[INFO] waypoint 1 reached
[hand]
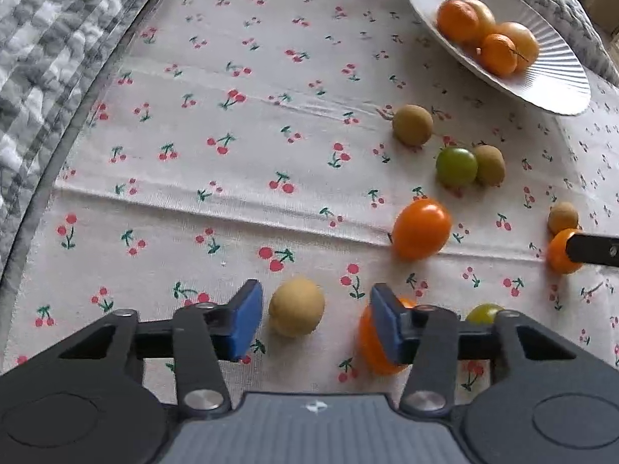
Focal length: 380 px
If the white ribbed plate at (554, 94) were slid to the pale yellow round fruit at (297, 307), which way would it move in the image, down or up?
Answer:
Down.
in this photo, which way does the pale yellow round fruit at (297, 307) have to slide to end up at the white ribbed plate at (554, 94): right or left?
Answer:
Right.
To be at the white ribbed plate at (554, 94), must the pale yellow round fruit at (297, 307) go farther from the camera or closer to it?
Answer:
Farther.
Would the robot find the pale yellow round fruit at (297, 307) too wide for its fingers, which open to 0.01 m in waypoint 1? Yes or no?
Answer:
Yes.
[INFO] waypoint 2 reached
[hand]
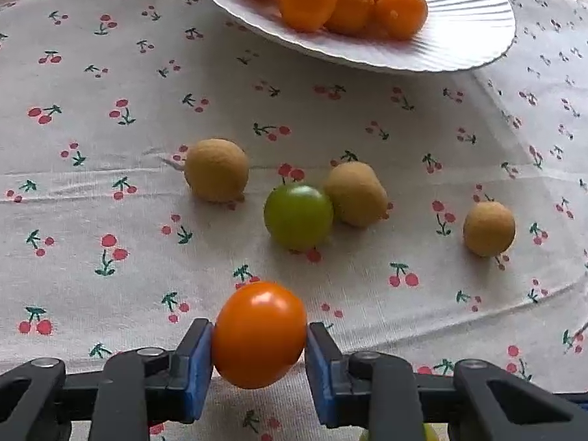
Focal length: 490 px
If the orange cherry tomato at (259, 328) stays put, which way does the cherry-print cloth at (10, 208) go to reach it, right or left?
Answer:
Right.
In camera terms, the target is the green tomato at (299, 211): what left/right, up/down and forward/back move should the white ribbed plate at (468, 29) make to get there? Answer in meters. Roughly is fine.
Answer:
Left: 0.11 m, then down: 0.11 m, then back: 0.07 m.
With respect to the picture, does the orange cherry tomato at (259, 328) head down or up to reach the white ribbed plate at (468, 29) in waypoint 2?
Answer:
Up.
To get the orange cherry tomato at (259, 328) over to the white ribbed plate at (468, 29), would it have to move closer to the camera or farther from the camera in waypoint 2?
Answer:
Farther.
